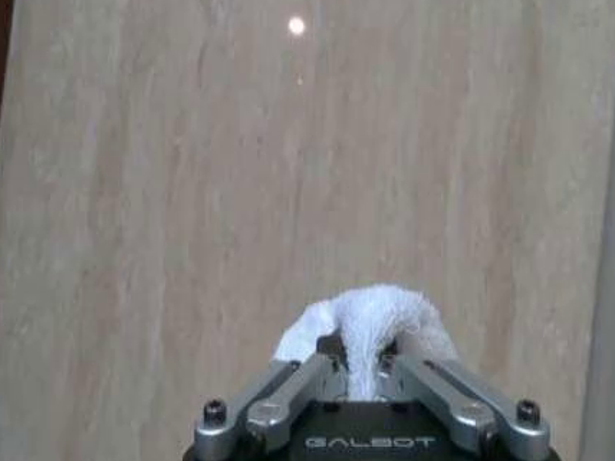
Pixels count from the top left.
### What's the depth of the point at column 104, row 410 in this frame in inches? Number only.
14.5

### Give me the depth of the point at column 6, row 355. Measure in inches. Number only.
14.5

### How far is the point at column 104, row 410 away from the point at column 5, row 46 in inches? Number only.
8.6

